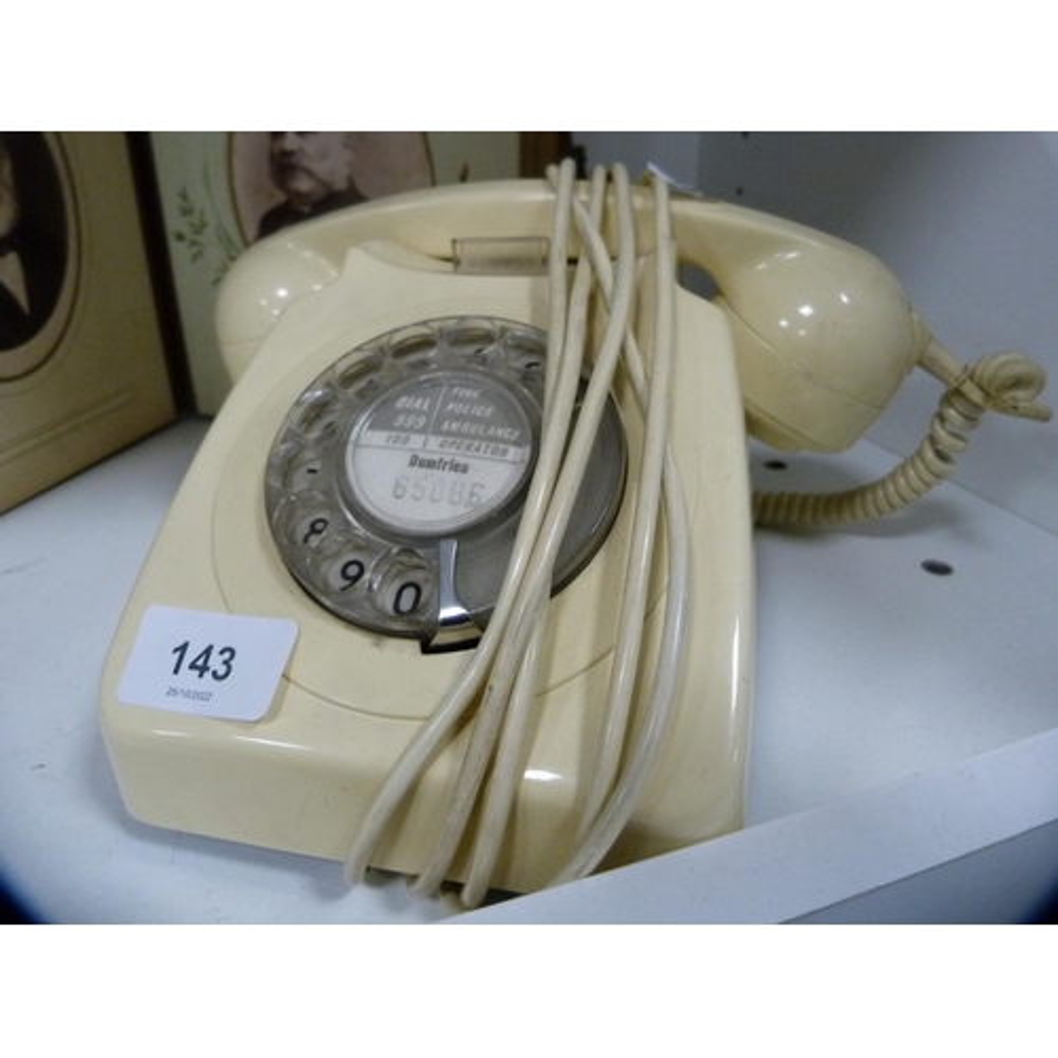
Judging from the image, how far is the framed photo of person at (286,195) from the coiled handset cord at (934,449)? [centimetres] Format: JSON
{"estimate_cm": 26.8}
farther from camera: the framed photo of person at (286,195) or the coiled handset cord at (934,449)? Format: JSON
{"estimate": "framed photo of person"}
